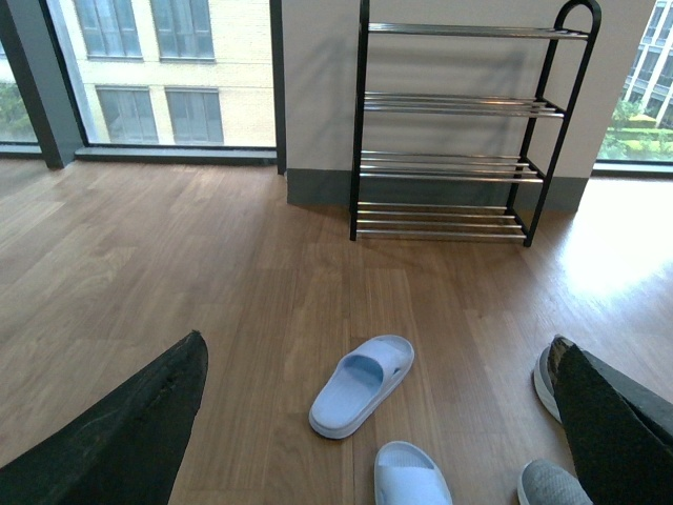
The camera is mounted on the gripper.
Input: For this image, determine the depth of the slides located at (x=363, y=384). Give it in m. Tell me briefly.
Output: Maybe 0.690 meters.
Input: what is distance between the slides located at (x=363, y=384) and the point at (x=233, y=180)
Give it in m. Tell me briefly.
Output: Around 1.056 meters, point to point.
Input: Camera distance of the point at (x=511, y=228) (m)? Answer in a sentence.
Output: Its depth is about 1.219 meters.
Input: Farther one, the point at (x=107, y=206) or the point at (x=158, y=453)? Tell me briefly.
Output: The point at (x=107, y=206), I'd say.
